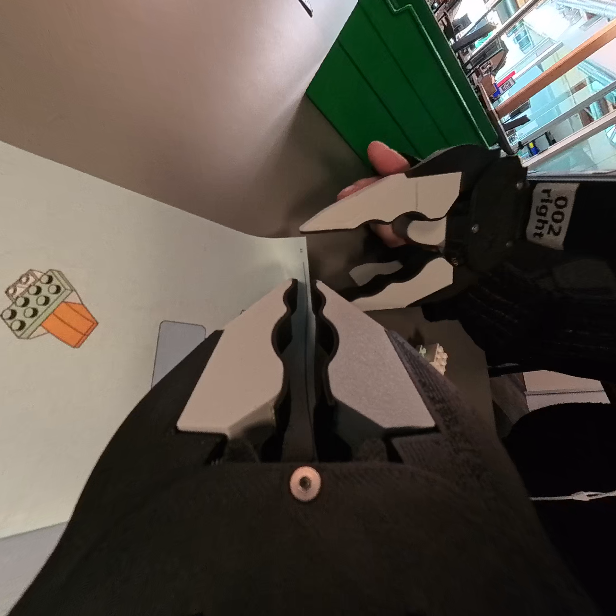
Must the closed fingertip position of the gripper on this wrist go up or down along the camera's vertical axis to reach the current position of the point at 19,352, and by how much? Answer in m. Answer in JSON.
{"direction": "down", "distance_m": 0.029}

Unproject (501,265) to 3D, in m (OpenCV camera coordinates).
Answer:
(0.199, -0.044, 0.265)

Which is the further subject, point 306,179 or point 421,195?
point 306,179

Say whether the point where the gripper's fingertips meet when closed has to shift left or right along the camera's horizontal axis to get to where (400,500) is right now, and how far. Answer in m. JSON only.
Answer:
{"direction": "right", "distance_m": 0.017}

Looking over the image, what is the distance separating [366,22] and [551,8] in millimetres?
7330

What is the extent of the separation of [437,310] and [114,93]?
308 mm

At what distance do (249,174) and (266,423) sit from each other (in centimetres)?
16.5

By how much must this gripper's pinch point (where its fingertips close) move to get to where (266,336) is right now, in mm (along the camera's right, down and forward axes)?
(-15, 25, -60)

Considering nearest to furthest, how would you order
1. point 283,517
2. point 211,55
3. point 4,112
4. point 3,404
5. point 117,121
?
point 283,517 < point 3,404 < point 4,112 < point 117,121 < point 211,55

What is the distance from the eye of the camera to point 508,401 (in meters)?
2.454

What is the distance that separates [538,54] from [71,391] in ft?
23.161

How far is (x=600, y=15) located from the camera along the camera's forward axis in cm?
388.1

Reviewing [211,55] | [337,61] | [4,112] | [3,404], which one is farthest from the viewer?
[337,61]

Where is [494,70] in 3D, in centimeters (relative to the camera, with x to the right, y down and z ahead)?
(272.1, -346.6, 377.6)

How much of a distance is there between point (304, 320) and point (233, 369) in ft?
0.286

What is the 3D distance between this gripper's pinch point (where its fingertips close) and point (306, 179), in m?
0.114

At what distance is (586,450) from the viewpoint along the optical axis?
0.824ft

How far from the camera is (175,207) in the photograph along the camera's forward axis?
5.24 inches

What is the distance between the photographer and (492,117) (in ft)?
10.630

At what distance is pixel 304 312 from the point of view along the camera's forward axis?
165mm

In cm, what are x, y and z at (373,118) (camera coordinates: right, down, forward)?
(6.6, -19.1, 25.9)

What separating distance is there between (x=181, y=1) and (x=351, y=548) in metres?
0.313

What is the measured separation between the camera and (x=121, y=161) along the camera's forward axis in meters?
0.123

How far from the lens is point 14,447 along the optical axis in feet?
0.240

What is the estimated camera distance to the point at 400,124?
0.257 metres

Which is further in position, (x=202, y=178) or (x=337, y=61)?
(x=337, y=61)

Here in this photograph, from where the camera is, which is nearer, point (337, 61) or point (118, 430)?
point (118, 430)
